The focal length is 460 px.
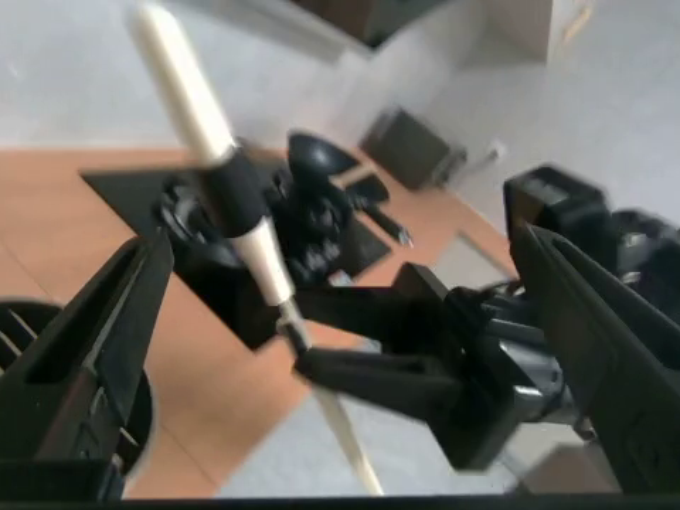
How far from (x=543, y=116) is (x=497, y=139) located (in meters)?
0.18

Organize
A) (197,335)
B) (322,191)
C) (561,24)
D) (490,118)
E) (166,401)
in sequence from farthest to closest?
(490,118), (561,24), (322,191), (197,335), (166,401)

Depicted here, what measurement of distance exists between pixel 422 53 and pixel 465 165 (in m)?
0.55

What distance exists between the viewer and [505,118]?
1888 mm

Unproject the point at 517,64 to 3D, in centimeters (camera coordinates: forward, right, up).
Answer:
(183.3, 69.0, 74.2)

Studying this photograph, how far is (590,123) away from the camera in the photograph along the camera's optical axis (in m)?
1.76

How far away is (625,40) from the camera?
1673mm

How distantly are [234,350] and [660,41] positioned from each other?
5.917 feet

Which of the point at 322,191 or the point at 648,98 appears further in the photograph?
the point at 648,98

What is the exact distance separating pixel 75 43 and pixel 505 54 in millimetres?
1650

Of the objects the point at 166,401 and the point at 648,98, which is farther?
the point at 648,98

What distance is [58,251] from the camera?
59.8 cm

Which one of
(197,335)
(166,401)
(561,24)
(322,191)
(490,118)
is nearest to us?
(166,401)

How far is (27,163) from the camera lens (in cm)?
69.6

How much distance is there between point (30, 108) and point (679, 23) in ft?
6.36

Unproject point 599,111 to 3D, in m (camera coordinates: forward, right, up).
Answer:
(1.745, 0.954, 0.529)

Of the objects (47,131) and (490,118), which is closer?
(47,131)

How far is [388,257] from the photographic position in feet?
4.00

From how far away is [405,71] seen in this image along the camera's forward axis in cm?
163.2

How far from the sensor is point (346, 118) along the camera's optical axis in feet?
5.19

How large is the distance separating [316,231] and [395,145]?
3.341 feet

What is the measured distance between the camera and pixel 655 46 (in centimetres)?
164.0

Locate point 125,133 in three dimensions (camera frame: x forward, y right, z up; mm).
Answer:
(883, -425, 240)
